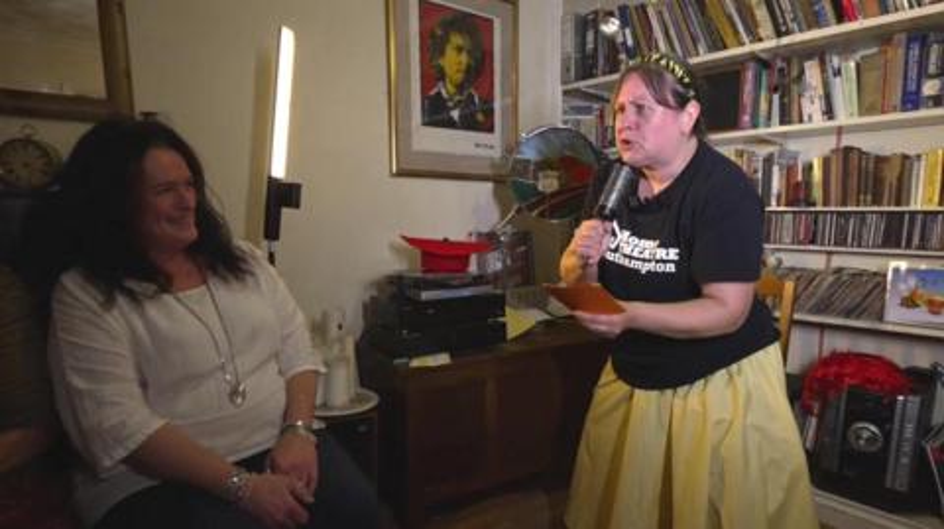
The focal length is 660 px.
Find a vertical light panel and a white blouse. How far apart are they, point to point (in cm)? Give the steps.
Vertical light panel: pixel (282, 105), depth ~ 172.0 cm
White blouse: pixel (172, 370), depth ~ 126.7 cm
Offset in the image plane ~ 62.7 cm
Depth offset = 172.0 - 126.7 = 45.3 cm
Total distance = sqrt(offset in the image plane**2 + depth offset**2) = sqrt(62.7**2 + 45.3**2) = 77.4 cm
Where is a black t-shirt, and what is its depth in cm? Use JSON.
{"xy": [683, 264], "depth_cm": 127.3}
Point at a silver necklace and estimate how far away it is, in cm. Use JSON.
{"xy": [221, 352], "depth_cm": 133.2}
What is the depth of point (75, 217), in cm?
129.9
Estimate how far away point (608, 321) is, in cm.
122.3
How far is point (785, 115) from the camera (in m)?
2.139
